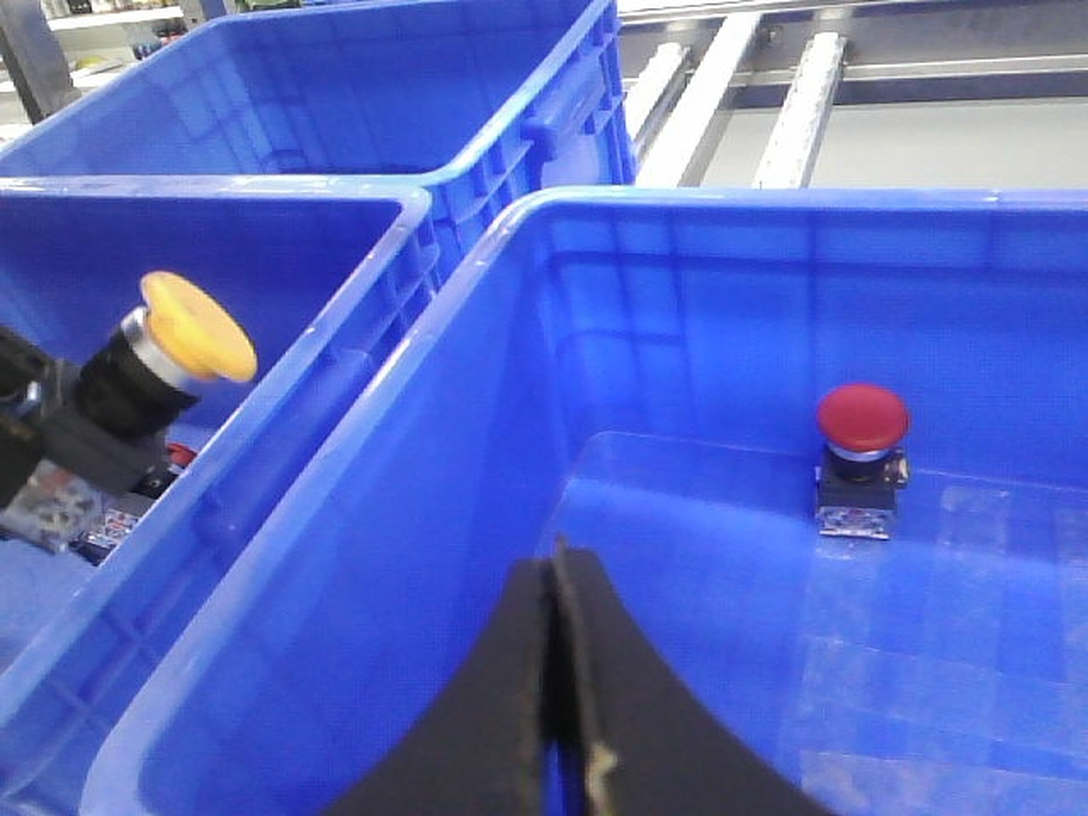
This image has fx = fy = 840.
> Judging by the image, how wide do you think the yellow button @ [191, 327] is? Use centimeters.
The yellow button @ [191, 327]: about 2.1 cm.
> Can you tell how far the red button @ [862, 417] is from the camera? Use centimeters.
The camera is 37.7 cm from the red button @ [862, 417].
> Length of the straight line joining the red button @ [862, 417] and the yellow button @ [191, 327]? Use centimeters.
28.4 cm
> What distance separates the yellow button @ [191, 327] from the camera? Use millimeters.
Approximately 226 mm.
